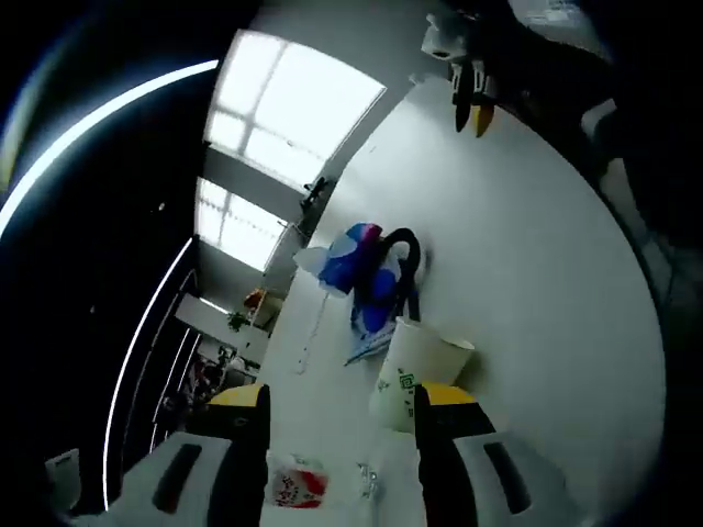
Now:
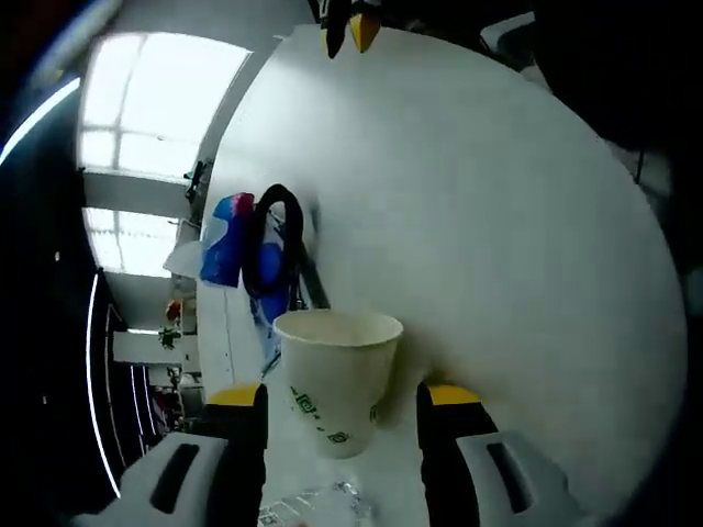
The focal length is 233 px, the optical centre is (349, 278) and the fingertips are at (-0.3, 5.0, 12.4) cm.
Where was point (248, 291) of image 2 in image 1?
[355, 301]
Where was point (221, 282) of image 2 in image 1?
[337, 287]
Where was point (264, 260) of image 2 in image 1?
[377, 282]
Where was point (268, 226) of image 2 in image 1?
[389, 257]
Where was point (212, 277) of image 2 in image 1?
[330, 280]
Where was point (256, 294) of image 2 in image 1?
[359, 306]
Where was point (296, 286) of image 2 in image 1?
[400, 306]
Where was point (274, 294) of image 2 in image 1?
[377, 310]
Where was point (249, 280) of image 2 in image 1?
[360, 293]
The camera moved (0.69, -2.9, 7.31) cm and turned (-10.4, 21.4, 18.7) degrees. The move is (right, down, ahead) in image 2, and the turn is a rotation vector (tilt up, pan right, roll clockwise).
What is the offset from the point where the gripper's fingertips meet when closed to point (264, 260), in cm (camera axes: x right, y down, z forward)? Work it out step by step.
Match in image 1: (377, 282)
Lens distortion: too large to triangulate
Depth by eye: about 27.4 cm
Right of the camera: about -10.5 cm
Down from the camera: about -2.2 cm
From the fingertips = (right, down, depth) - fingertips = (-10.5, -2.2, 27.4) - (-0.3, 5.0, 12.4) = (-10.2, -7.2, 15.0) cm
Between the fingers? no
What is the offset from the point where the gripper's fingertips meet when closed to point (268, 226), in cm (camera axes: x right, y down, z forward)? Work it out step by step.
Match in image 1: (389, 257)
Lens distortion: too large to triangulate
Depth by eye: about 28.2 cm
Right of the camera: about -10.4 cm
Down from the camera: about -6.6 cm
From the fingertips = (right, down, depth) - fingertips = (-10.4, -6.6, 28.2) - (-0.3, 5.0, 12.4) = (-10.1, -11.6, 15.8) cm
Between the fingers? no
